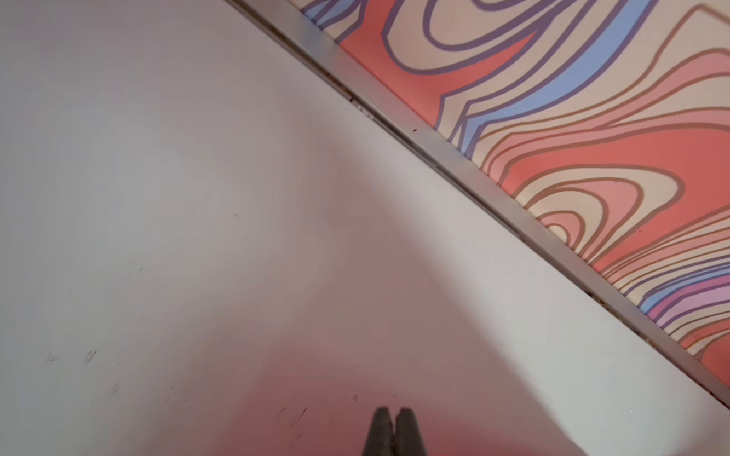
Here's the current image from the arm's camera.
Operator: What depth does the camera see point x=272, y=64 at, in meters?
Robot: 0.228 meters
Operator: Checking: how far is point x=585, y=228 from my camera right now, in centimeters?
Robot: 32.4 centimeters
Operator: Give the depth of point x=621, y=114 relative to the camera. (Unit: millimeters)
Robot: 215 millimeters
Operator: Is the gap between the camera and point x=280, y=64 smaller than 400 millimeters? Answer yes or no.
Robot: yes
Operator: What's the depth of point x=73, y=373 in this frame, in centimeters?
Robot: 17.7 centimeters
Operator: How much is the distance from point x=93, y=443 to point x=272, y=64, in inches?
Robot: 8.0 inches
